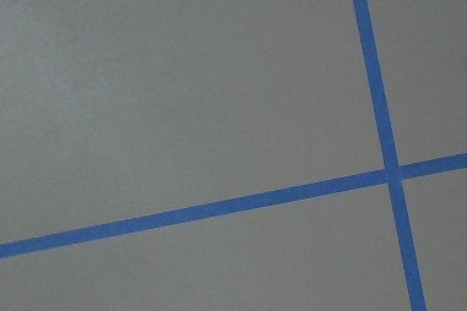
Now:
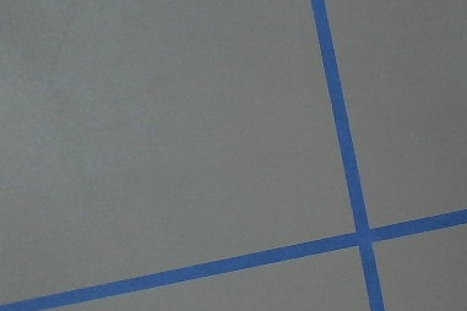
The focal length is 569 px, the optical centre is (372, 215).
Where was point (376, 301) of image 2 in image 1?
[406, 241]
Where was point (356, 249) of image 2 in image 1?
[384, 186]
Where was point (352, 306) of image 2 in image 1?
[381, 245]
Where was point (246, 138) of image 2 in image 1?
[270, 70]
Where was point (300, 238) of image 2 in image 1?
[327, 174]
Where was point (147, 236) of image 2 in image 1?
[167, 172]
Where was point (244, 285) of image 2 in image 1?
[268, 223]
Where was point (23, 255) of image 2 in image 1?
[37, 191]
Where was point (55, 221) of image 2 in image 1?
[70, 155]
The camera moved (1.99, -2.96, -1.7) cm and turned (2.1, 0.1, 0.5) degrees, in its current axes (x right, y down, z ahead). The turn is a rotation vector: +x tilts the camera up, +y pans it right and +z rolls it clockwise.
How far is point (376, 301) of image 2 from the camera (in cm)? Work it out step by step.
Same point in image 1: (406, 241)
Lens distortion: small
Corrected for the turn = (406, 241) rotated by (-2.1, -0.1, -0.5) degrees = (405, 262)
Disparity in y = 262 − 301 = -39 px
Pixels from centre = 262 − 215 = 47 px
Depth = (focal length × move down − pixels from centre × move ahead) / disparity = (569 × (-2.96) − 47 × (-1.7)) / (-39) = (-1684.24 − (-79.9)) / (-39) = -1604.34 / (-39) = 41.1 cm
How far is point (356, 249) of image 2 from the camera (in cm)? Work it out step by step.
Same point in image 1: (384, 186)
Lens distortion: small
Corrected for the turn = (384, 186) rotated by (-2.1, -0.1, -0.5) degrees = (383, 207)
Disparity in y = 207 − 249 = -42 px
Pixels from centre = 207 − 215 = -8 px
Depth = (focal length × move down − pixels from centre × move ahead) / disparity = (569 × (-2.96) − (-8) × (-1.7)) / (-42) = (-1684.24 − 13.6) / (-42) = -1697.84 / (-42) = 40.4 cm
